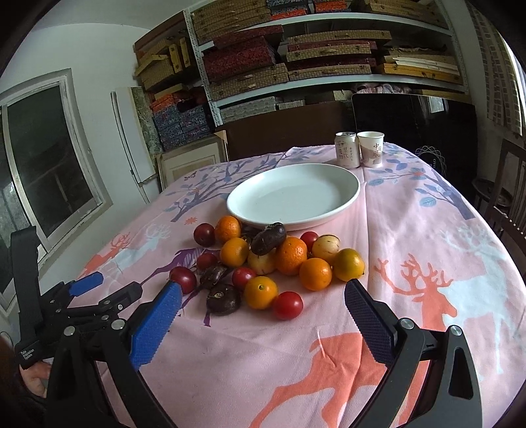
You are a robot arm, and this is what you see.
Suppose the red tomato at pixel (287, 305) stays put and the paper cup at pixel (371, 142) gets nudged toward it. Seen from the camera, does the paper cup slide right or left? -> Left.
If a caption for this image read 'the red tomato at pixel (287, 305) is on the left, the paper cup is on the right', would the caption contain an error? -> No.
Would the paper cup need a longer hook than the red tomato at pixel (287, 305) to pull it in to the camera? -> Yes.
